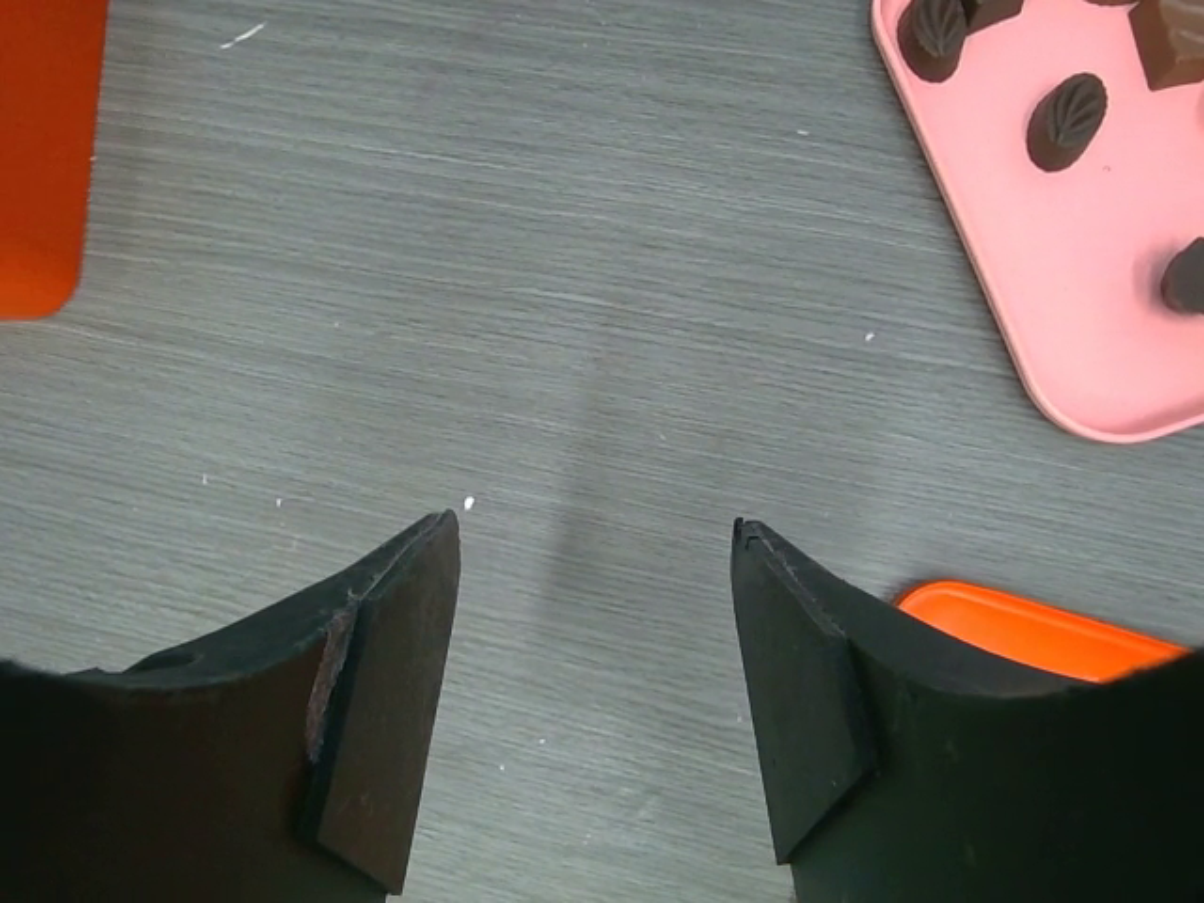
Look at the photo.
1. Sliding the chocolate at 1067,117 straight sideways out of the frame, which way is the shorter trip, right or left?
Right
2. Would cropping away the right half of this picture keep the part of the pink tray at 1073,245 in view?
No
